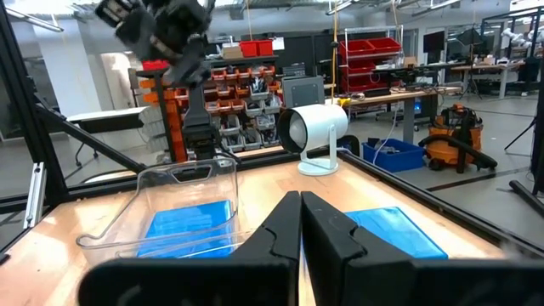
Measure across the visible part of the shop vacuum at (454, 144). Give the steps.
True size ≈ 58.5 cm
Endpoints: (442, 110), (463, 170)
Apparent size = √((463 - 442)² + (170 - 110)²) = 64 px
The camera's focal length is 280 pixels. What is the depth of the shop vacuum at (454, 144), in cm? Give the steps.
Depth = focal length · true size / apparent size = 280 · 58.5 / 64 = 255.9 cm
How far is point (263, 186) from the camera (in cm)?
62.6
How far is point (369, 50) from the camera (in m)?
3.533
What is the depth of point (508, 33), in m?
4.458
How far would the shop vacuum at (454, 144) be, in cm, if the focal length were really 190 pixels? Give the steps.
Depth = focal length · true size / apparent size = 190 · 58.5 / 64 = 173.7 cm
